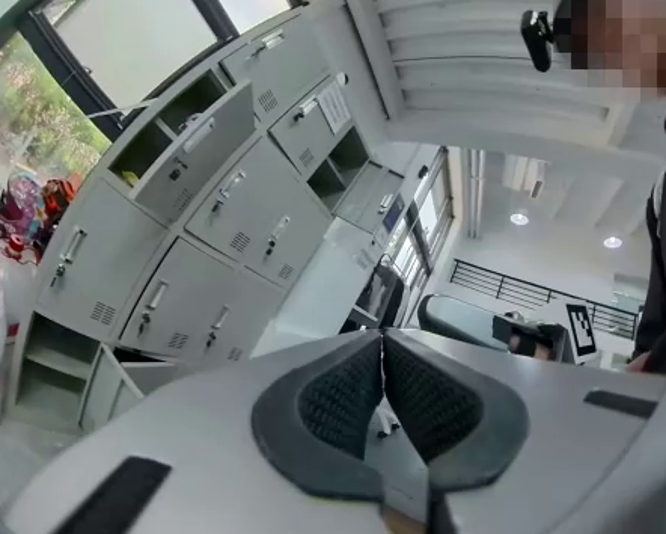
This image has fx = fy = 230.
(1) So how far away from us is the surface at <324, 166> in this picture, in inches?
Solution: 45.9 inches
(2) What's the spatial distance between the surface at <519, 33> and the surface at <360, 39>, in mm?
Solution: 1207 millimeters
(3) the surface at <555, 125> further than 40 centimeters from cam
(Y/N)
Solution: Y
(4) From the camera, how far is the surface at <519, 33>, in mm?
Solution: 662 millimeters
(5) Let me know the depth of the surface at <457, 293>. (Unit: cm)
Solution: 571.4 centimeters
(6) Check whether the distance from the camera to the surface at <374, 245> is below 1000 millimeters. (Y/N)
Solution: N
